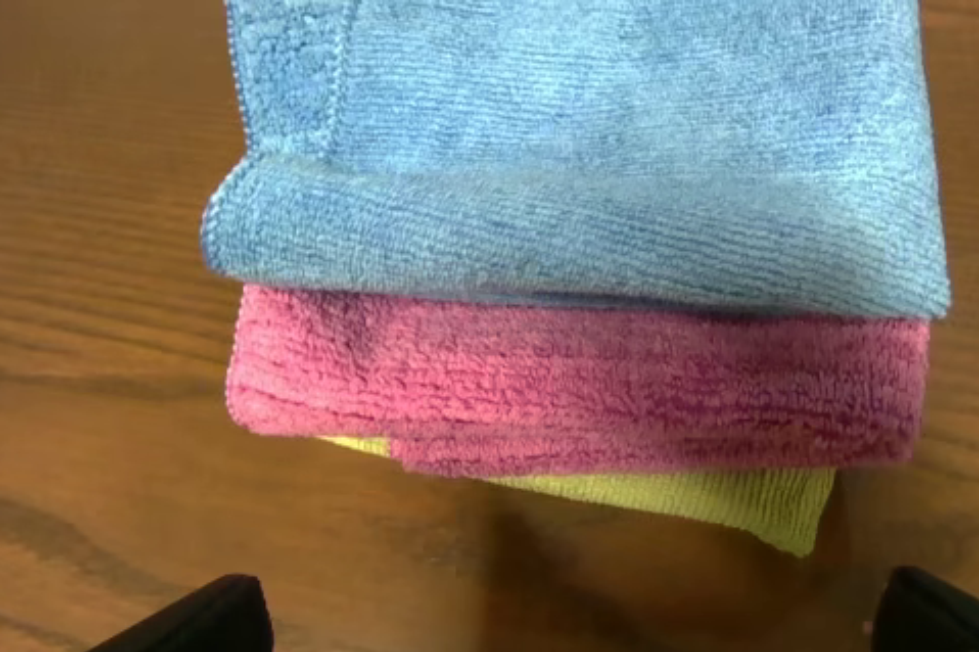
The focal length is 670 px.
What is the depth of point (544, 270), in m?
0.126
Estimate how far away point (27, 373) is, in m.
0.217
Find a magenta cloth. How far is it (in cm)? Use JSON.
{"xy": [575, 389], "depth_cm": 14.3}
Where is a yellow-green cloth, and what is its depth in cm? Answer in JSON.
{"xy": [720, 501], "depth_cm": 16.6}
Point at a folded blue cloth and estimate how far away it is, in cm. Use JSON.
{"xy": [575, 142], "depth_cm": 14.5}
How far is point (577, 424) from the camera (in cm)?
14.5
